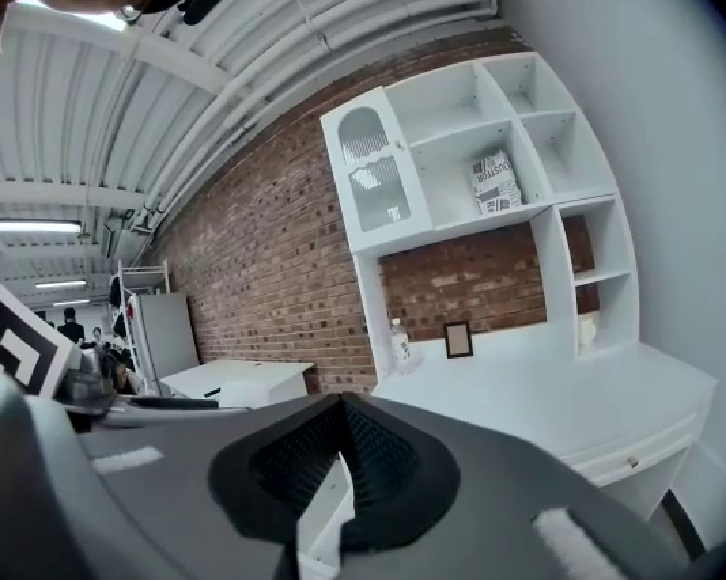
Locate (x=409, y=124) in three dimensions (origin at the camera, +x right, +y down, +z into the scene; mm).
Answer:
(232, -763, 793)

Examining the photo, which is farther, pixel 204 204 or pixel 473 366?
pixel 204 204

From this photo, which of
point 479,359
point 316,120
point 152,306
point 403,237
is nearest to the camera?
point 403,237

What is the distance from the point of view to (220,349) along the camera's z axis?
5.223 feet

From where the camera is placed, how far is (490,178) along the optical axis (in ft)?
2.214

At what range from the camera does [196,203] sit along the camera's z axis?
5.340ft

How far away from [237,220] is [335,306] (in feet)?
3.509

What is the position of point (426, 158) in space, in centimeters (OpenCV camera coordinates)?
(25.5, -51.2, 71.2)

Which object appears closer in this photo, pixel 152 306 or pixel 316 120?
pixel 316 120

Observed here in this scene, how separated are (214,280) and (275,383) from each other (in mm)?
1225

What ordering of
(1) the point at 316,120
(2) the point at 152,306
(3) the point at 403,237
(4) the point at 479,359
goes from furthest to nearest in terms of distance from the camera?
1. (2) the point at 152,306
2. (1) the point at 316,120
3. (4) the point at 479,359
4. (3) the point at 403,237

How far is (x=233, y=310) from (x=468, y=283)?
1.647 m

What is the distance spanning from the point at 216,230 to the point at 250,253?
542mm

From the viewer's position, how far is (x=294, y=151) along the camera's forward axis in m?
1.146

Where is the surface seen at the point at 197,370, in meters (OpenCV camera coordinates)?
(-1.328, 0.659, 1.290)

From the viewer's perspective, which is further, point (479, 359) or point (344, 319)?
point (344, 319)

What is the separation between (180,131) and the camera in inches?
44.62

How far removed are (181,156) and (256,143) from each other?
0.638 metres

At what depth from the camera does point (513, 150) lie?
1.897 ft

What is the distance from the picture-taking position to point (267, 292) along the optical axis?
4.297 ft

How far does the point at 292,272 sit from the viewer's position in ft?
3.985

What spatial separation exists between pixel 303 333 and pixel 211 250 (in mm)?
1220

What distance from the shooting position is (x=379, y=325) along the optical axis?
32.63 inches
